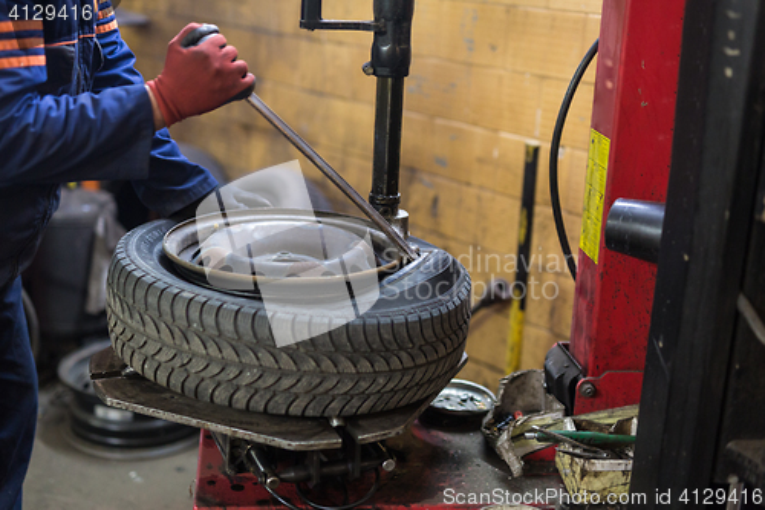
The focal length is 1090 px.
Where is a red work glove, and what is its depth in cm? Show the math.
Pixel: (198, 77)
Edge pixels: (156, 101), (236, 54)
Apparent size = sqrt((236 - 156)^2 + (101 - 54)^2) = 93 px
Real size: about 15.4 cm
Distance = focal length * real size / apparent size = 1090 * 15.4 / 93 = 180.5 cm
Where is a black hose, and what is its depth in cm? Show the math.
Pixel: (556, 158)
Edge pixels: (571, 274), (598, 39)
Apparent size = sqrt((598 - 571)^2 + (274 - 39)^2) = 237 px
Real size: about 44.6 cm
Distance = focal length * real size / apparent size = 1090 * 44.6 / 237 = 205.1 cm
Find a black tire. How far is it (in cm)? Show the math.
Pixel: (300, 371)
Edge pixels: (110, 322), (462, 353)
Apparent size = sqrt((462 - 110)^2 + (353 - 322)^2) = 353 px
Real size: about 55.5 cm
Distance = focal length * real size / apparent size = 1090 * 55.5 / 353 = 171.4 cm
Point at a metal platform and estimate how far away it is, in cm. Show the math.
Pixel: (240, 421)
Edge pixels: (94, 385), (400, 434)
Apparent size = sqrt((400 - 94)^2 + (434 - 385)^2) = 310 px
Real size: about 48.8 cm
Distance = focal length * real size / apparent size = 1090 * 48.8 / 310 = 171.6 cm
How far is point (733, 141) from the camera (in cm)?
136.0
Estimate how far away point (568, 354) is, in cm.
206.3
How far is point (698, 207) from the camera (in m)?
1.403
